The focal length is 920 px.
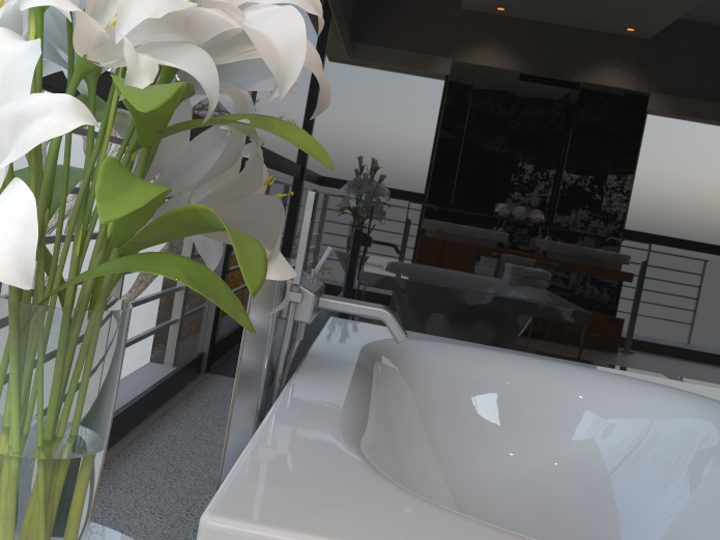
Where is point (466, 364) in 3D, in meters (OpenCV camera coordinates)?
(0.32, 0.28, 2.74)

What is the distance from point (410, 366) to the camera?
2625 millimetres

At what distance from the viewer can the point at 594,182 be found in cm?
405

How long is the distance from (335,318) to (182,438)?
675 mm

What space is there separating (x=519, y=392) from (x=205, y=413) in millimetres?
1282

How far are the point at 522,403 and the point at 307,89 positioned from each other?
193 centimetres

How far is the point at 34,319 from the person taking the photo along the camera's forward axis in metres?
0.76

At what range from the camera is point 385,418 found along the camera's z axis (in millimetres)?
2166

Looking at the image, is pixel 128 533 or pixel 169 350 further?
pixel 169 350

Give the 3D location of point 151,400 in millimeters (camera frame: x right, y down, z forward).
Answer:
(-743, 466, 3251)

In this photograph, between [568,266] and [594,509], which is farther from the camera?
[568,266]

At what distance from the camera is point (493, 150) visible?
160 inches

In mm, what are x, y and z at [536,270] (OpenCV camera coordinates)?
(774, 0, 4079)

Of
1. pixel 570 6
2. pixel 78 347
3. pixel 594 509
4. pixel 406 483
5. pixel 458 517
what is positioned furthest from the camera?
pixel 570 6

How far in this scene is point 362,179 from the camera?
13.4ft

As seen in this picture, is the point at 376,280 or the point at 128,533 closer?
the point at 128,533

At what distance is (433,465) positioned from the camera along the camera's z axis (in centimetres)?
256

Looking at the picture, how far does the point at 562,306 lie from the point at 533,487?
155 centimetres

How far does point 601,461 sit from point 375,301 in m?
1.63

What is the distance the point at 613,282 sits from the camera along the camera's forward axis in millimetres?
4070

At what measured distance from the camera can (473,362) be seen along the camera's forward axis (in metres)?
2.75

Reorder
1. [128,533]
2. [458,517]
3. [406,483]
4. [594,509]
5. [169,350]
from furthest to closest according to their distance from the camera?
[169,350] → [594,509] → [406,483] → [128,533] → [458,517]

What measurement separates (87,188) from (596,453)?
2.15 m
